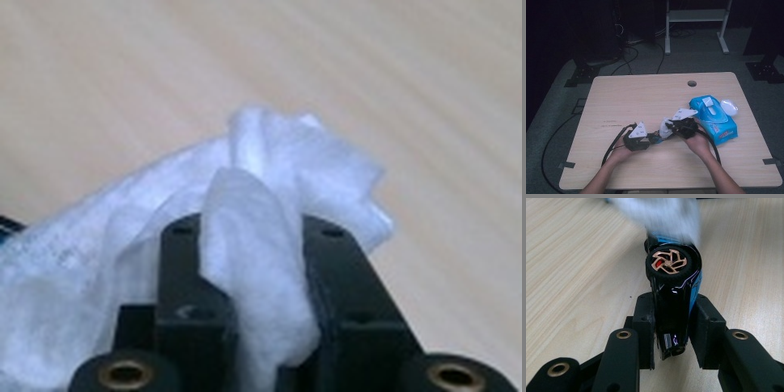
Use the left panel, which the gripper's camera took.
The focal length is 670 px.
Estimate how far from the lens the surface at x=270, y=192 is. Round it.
10 cm
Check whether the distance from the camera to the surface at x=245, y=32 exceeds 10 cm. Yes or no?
yes
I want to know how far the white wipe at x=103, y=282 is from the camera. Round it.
9 cm
